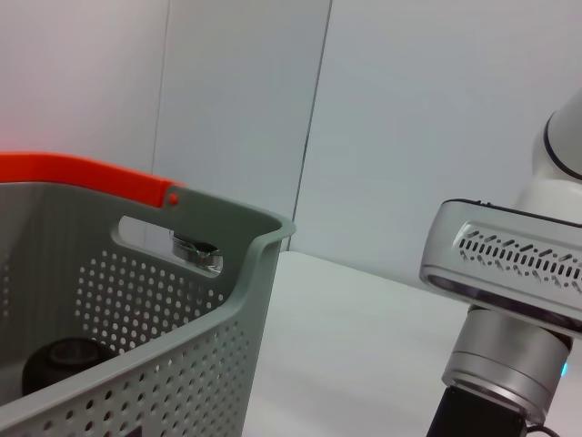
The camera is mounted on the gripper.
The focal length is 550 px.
From the viewpoint of this photo, the surface at (x=349, y=350) is 63.9 centimeters away.
The photo places the surface at (x=510, y=46) at a depth of 80.3 centimeters.
The surface at (x=546, y=115) and the surface at (x=126, y=334) sit about 65.2 centimeters from each other.
Looking at the surface at (x=126, y=334) and the surface at (x=546, y=115), the camera sits closer to the surface at (x=126, y=334).
The z-distance from the camera to the surface at (x=76, y=403) is 22.4 centimeters.
From the viewpoint of this photo, the surface at (x=98, y=221) is 46.7 centimeters away.
The surface at (x=98, y=221) and the surface at (x=76, y=403) sit about 26.4 centimeters from each other.
The surface at (x=15, y=133) sits 45.0 centimeters from the camera.
